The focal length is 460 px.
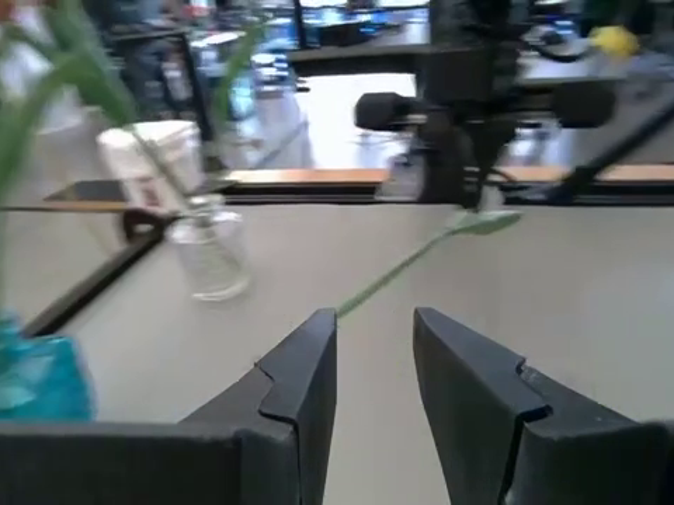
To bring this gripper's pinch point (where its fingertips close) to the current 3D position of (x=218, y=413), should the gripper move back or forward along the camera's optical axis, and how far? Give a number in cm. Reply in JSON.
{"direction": "back", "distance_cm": 4.9}

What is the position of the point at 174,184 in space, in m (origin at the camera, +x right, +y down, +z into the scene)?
(-0.156, -0.065, 0.436)

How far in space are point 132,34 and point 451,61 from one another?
4176mm

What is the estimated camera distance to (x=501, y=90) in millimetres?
303

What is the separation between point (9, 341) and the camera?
0.837ft

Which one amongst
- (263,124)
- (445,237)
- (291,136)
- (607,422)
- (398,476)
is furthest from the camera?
(263,124)

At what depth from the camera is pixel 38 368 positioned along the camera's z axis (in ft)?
0.861

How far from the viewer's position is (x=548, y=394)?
6.5cm

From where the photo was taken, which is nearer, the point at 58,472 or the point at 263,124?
the point at 58,472

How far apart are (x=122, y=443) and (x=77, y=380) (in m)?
0.310

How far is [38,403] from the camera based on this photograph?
25.1 centimetres

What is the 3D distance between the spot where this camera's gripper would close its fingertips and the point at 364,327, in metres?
0.300

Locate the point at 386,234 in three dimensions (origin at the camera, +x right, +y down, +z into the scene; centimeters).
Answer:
(5.9, -2.1, 54.4)

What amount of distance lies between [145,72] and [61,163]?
118.3cm

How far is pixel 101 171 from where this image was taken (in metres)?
3.790

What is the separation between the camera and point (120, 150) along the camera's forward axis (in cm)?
221.0

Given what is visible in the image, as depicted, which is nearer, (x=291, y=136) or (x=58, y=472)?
(x=58, y=472)

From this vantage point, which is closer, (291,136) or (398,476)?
(398,476)

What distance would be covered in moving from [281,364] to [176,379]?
13.25 inches

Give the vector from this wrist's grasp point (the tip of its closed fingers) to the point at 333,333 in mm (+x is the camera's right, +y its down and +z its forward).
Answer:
(-10, -4, -18)

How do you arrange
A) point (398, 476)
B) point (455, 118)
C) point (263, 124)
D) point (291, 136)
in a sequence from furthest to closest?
point (263, 124)
point (291, 136)
point (455, 118)
point (398, 476)

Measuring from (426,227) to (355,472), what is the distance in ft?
1.063

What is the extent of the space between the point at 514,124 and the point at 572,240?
22.1 centimetres

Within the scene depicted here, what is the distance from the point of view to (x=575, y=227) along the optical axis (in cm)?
50.9

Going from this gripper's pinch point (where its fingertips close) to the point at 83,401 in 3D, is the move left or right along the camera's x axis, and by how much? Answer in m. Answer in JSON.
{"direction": "left", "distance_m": 0.177}

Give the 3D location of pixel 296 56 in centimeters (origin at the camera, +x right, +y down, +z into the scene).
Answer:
(-10.0, -49.0, 114.0)

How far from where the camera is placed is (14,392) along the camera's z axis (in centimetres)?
24.6
